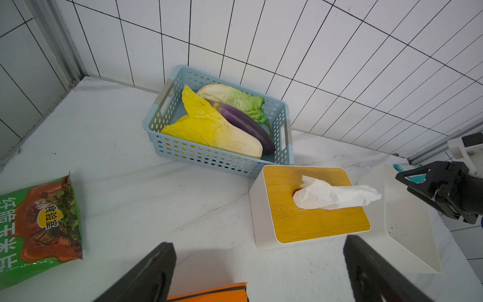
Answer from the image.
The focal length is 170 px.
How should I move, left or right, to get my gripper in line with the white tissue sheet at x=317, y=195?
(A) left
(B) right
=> B
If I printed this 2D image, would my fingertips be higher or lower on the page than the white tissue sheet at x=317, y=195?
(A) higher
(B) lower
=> B
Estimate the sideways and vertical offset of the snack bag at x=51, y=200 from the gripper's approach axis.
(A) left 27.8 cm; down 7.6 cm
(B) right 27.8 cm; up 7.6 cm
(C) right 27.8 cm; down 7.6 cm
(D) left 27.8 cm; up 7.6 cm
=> A
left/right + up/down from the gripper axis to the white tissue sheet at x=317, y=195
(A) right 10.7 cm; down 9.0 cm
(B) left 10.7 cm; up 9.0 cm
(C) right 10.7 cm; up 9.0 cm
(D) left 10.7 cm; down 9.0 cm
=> A
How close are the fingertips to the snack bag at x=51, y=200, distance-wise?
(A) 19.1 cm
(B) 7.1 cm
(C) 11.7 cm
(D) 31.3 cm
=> D
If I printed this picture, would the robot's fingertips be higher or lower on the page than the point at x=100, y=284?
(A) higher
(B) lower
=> A
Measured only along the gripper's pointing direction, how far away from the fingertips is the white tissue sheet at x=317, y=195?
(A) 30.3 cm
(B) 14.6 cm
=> B
